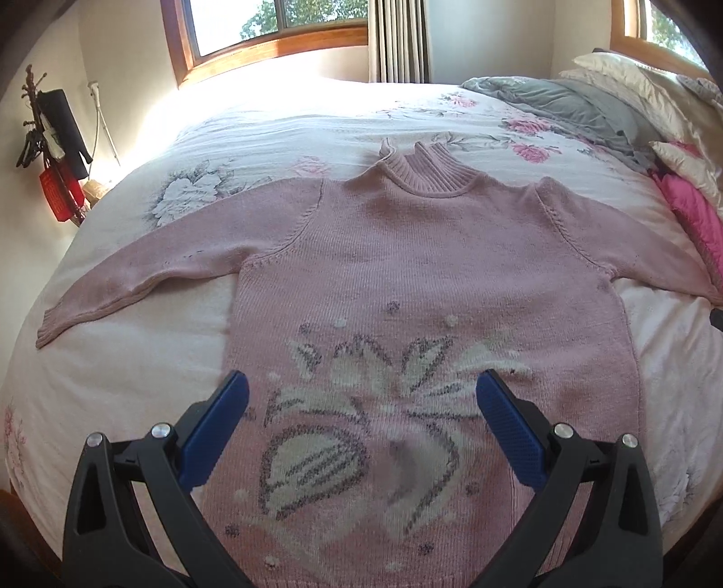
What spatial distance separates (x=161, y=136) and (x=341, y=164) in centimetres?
210.9

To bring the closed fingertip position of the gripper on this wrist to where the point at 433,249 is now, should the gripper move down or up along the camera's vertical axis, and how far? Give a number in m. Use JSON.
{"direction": "up", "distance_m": 0.090}

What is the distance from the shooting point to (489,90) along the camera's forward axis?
769mm

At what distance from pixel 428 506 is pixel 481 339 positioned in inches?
6.04

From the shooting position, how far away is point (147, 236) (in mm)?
314

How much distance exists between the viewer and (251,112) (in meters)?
0.660

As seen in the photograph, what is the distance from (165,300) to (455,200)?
39.0 centimetres

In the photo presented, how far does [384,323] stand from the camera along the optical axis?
0.825 ft

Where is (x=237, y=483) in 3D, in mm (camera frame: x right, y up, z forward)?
(-95, -140, 158)

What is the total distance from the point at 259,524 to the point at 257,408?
9.8 centimetres

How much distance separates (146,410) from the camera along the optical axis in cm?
17.5

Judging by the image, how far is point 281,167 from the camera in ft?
1.307

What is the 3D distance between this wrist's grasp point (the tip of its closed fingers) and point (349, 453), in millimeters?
98

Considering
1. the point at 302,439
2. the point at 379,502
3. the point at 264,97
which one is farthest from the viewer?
the point at 264,97

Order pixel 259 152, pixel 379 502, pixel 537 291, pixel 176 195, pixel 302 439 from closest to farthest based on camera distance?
pixel 379 502
pixel 302 439
pixel 537 291
pixel 176 195
pixel 259 152

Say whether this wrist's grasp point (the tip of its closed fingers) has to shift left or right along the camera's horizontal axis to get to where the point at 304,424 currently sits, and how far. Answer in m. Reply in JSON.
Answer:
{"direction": "left", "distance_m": 0.046}

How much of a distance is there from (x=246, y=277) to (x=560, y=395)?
32.0 cm

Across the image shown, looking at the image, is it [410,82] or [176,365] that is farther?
[410,82]

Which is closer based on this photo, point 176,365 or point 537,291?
point 176,365

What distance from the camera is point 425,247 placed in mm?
314

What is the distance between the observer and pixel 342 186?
37.6 cm

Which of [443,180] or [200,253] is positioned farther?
[443,180]

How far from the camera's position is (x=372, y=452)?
0.602 ft

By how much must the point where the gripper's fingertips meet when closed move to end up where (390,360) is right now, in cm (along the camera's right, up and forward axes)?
(2.3, -1.9, 10.2)

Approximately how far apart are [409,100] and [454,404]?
3.045 ft

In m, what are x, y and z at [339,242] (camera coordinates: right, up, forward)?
(-0.027, 0.064, 0.316)

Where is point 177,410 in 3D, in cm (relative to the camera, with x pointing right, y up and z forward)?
(-15.6, -9.4, 18.0)
